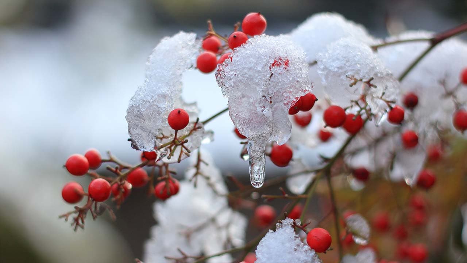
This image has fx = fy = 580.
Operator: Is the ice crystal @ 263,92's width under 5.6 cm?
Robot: yes
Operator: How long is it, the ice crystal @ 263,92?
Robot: 4.7 cm
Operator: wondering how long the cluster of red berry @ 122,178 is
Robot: 5.4 cm
